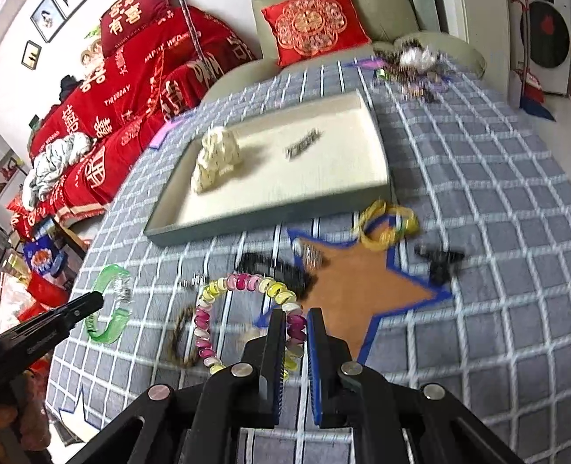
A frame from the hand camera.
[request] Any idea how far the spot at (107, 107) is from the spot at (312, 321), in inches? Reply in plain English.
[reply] That's roughly 87.7 inches.
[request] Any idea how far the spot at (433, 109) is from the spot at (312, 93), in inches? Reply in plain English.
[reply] That's roughly 8.9 inches.
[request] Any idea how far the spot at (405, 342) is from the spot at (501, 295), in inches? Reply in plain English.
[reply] That's roughly 3.4 inches.
